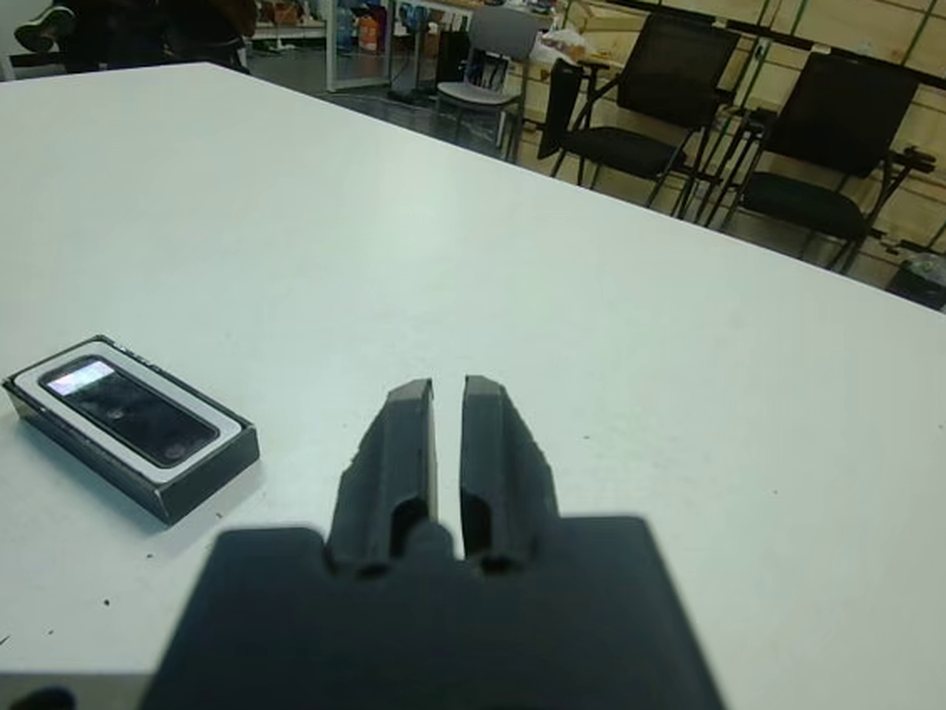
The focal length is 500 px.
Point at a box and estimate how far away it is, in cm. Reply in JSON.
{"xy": [169, 489], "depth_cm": 19.4}
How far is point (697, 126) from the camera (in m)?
2.340
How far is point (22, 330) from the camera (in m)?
0.281
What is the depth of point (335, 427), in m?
0.259
